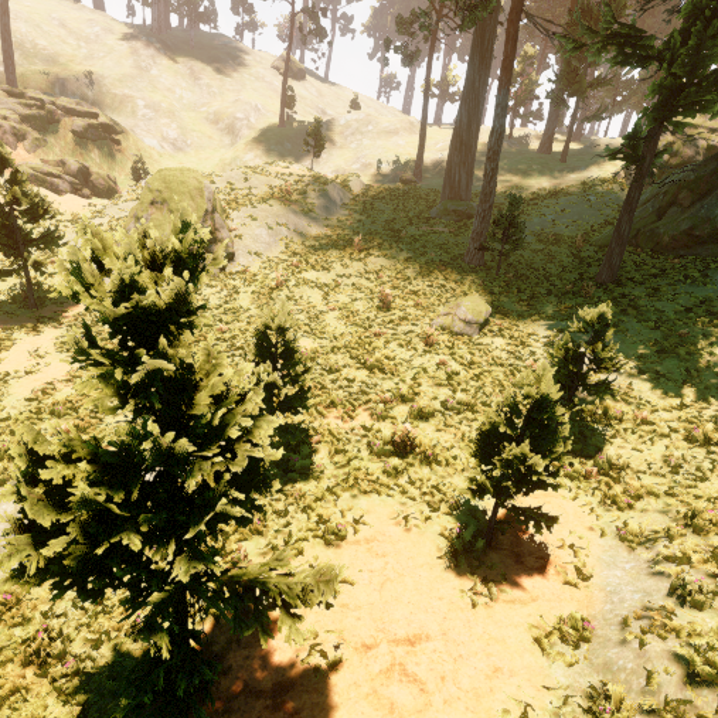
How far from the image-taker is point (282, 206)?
2587 cm

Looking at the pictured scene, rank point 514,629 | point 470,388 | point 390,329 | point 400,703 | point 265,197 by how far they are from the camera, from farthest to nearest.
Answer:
1. point 265,197
2. point 390,329
3. point 470,388
4. point 514,629
5. point 400,703

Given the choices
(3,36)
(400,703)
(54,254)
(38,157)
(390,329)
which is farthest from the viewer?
(3,36)

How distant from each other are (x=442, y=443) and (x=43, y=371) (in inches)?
484

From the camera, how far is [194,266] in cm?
385

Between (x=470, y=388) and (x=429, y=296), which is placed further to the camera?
(x=429, y=296)

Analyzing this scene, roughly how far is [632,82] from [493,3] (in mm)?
44871

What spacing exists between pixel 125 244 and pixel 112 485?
6.31 ft

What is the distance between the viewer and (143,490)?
4.11 m

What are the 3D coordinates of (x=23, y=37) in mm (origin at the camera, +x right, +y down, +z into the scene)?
(-38916, -36935, 55556)

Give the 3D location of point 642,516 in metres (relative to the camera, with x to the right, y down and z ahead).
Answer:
(5.80, 3.25, 9.08)

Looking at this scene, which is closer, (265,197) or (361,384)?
(361,384)

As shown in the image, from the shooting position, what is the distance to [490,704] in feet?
19.2

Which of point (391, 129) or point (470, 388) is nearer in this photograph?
point (470, 388)

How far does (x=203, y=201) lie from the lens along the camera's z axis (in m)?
21.6

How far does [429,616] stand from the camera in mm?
7101

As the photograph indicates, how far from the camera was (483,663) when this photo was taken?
641 cm

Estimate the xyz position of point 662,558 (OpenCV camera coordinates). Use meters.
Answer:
(5.30, 3.51, 7.70)

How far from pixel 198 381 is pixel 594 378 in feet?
41.0

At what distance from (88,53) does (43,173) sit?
114 feet

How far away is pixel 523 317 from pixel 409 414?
26.5 feet

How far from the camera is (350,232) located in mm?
27065

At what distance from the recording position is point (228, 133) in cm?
5505
